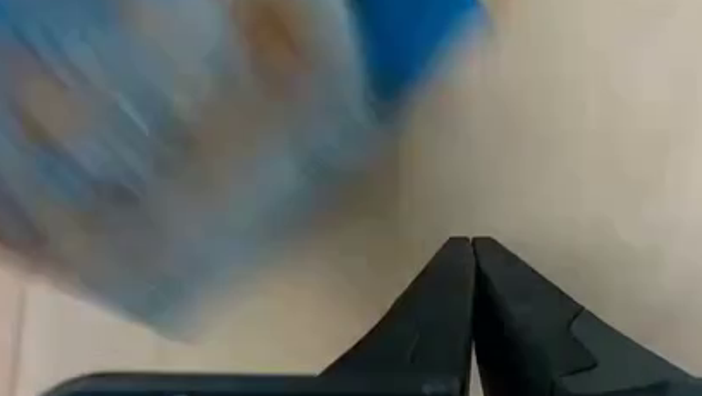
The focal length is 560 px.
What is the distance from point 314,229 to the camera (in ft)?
0.394

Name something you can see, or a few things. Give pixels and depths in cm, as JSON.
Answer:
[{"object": "box", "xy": [128, 78], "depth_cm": 12.3}]

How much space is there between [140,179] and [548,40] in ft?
0.303

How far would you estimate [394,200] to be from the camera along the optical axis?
0.119 metres

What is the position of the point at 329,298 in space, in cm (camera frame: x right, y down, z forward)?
(-0.4, 2.1, 12.0)

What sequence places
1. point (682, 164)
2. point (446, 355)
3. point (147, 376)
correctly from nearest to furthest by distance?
point (147, 376) < point (446, 355) < point (682, 164)

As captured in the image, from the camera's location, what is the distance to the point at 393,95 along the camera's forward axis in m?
0.119

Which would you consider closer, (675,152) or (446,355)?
(446,355)

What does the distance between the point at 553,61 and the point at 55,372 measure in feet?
0.407

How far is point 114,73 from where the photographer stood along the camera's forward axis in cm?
12.3

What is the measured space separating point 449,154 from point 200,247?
0.056 m

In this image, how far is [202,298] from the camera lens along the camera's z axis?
0.122 meters

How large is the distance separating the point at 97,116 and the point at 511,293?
0.094m

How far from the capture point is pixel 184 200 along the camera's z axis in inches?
4.82

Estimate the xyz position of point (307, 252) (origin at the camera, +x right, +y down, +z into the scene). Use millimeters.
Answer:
(-9, 11, 120)

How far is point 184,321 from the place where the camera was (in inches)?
4.84

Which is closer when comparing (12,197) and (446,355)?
(446,355)

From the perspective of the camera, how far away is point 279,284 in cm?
12.1
